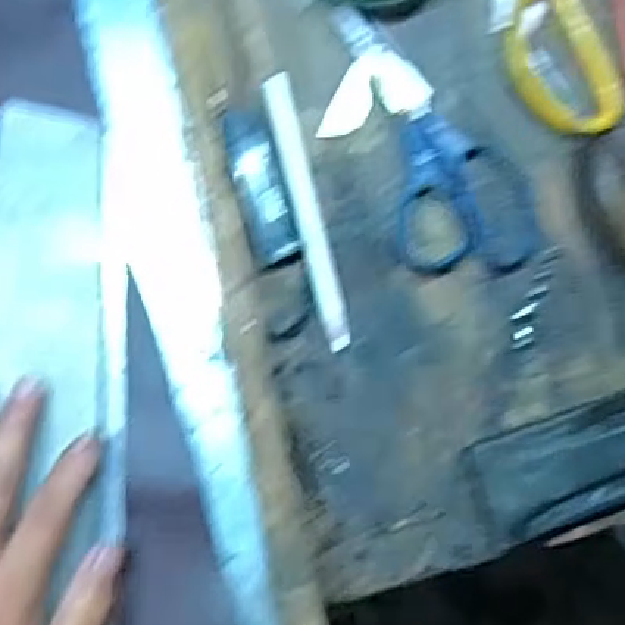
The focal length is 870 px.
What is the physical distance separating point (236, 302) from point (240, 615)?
0.144 meters

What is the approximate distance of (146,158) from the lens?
417 mm

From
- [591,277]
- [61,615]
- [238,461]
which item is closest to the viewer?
[61,615]

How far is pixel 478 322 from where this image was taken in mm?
449

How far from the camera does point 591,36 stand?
1.497 ft

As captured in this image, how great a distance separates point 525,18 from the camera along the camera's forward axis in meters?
0.457

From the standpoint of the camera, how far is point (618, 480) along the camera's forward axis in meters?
0.447

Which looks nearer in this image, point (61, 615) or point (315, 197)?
point (61, 615)

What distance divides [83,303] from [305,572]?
0.166 m

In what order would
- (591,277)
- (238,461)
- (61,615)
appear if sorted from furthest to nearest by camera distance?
(591,277)
(238,461)
(61,615)

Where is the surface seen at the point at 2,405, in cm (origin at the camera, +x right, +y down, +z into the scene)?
(-14.4, 4.3, 39.7)

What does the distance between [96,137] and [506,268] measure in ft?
0.711

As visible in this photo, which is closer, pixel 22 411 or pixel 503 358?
pixel 22 411

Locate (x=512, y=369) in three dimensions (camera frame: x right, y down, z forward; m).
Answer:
(0.101, 0.029, 0.448)

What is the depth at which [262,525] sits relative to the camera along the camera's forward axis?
407 mm

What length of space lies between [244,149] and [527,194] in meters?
0.147

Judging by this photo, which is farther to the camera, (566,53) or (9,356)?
(566,53)

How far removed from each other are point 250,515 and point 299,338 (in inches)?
3.62

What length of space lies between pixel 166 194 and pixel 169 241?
0.023 metres

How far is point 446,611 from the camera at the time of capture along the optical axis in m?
1.367

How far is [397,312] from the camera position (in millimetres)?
450

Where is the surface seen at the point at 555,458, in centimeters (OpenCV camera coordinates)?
(12.1, 7.2, 44.2)

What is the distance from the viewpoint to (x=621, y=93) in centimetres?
45.4
